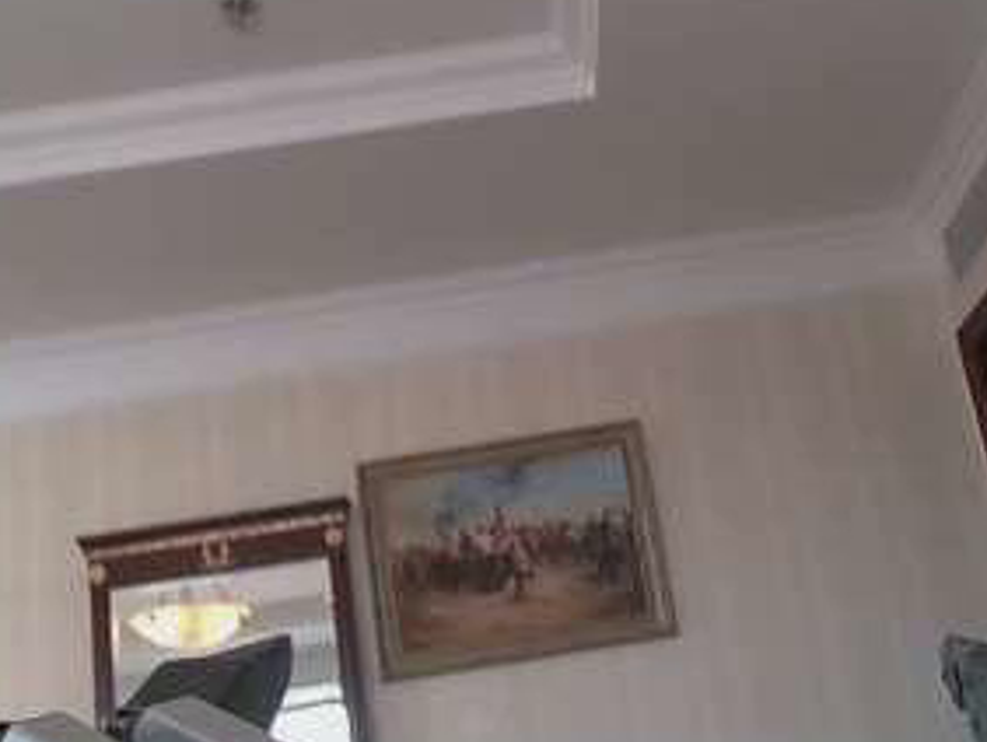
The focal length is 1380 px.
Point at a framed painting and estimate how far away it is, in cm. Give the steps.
Location: (519, 547)
Endpoints: (373, 572), (656, 527)
Size in pixels = √((656 − 373)² + (572 − 527)²) = 287 px
Real size ≈ 77.6 cm
Distance from the camera = focal length × real size ÷ size in pixels = 1380 × 77.6 ÷ 287 = 373.1 cm
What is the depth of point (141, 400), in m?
3.891
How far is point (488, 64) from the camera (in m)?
3.073
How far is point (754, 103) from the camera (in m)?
3.266
